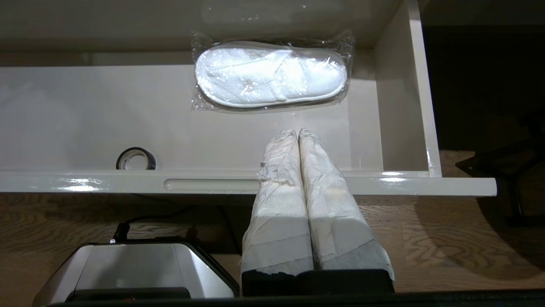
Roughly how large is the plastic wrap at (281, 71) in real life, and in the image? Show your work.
Real size ≈ 28.4 cm
Opposite edges: (195, 73), (351, 70)
Size in the image = √((351 − 195)² + (73 − 70)²) = 156 px
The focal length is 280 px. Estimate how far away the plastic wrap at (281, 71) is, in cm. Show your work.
Depth = focal length × real size / size in the image = 280 × 28.4 / 156 = 51.0 cm
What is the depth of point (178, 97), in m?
0.53
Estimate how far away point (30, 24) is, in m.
0.47
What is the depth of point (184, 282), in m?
0.57
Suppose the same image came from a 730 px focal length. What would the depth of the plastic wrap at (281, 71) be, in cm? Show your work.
Depth = focal length × real size / size in the image = 730 × 28.4 / 156 = 132.9 cm
